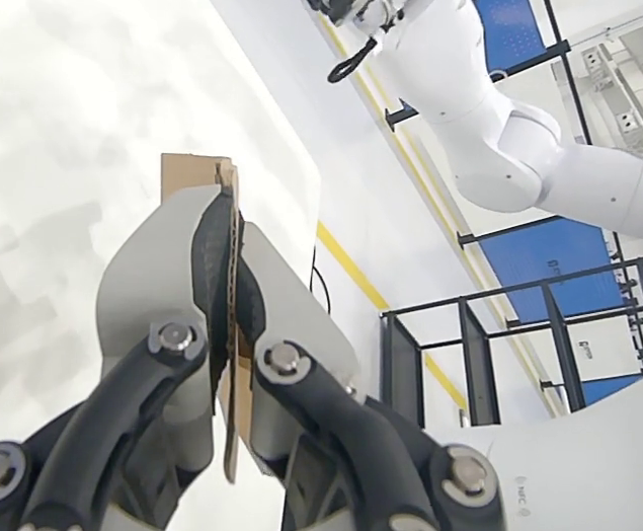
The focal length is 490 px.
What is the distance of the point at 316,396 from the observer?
0.082m

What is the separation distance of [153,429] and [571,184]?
588 mm

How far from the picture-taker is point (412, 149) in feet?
11.962

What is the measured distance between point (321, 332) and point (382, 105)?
347.6cm

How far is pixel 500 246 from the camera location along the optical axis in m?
3.944

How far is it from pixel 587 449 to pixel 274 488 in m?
0.307

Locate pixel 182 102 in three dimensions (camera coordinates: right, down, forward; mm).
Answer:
(-150, -177, 504)

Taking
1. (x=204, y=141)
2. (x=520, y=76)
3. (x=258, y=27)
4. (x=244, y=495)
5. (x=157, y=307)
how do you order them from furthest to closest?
(x=520, y=76) > (x=258, y=27) > (x=204, y=141) > (x=244, y=495) > (x=157, y=307)

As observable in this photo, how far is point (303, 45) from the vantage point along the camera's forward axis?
2609 millimetres

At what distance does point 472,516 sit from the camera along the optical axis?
0.074m

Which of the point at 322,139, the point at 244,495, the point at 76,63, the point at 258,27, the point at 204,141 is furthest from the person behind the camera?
the point at 322,139

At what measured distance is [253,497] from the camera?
0.466m

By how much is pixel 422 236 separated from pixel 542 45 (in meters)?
1.360

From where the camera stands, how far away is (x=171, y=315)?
0.297 feet

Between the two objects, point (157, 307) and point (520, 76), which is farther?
point (520, 76)

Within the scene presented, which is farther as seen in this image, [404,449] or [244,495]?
[244,495]

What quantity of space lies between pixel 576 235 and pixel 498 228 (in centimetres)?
50.5

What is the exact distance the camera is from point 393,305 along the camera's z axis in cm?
266.2

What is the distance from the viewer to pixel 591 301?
3.442 meters

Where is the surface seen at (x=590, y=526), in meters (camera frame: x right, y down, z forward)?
(0.245, 0.238, 0.492)

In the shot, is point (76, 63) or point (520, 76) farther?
point (520, 76)

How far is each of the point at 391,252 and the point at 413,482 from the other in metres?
2.791

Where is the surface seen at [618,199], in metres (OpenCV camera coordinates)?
(0.314, -0.071, 0.561)
